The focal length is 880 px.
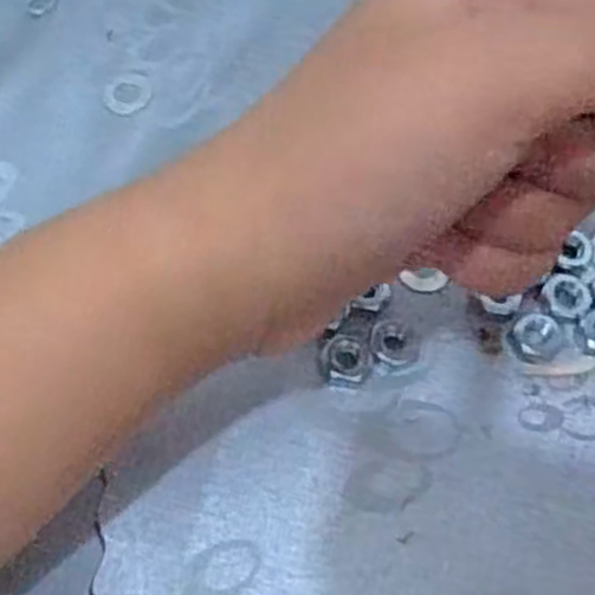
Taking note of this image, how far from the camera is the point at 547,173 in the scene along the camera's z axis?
180 mm

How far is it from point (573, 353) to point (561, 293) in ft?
0.056

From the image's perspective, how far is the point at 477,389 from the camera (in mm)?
249

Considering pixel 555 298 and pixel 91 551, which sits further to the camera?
pixel 555 298

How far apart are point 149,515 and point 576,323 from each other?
13.0 centimetres

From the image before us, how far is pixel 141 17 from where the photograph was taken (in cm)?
29.2

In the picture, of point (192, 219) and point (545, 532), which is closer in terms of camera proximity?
point (192, 219)

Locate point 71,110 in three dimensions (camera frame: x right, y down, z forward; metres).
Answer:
(-0.073, -0.060, 0.274)

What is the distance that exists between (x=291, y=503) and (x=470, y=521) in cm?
4.6

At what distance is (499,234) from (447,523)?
3.39 inches

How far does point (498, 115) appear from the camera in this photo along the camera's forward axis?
144 millimetres

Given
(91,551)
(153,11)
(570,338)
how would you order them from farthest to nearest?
(153,11) > (570,338) > (91,551)

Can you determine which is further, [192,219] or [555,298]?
[555,298]

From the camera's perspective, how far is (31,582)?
214 mm

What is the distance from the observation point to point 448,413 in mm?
246

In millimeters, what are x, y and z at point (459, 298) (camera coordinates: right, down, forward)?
(46, 0, 260)

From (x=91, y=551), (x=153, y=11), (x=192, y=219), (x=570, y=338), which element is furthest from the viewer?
(x=153, y=11)

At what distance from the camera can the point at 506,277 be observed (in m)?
0.197

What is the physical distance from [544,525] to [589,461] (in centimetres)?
2.2

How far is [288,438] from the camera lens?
239 millimetres

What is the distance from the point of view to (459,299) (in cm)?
26.0

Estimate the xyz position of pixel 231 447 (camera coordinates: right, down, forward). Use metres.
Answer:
(-0.018, 0.040, 0.236)

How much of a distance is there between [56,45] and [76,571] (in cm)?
16.8
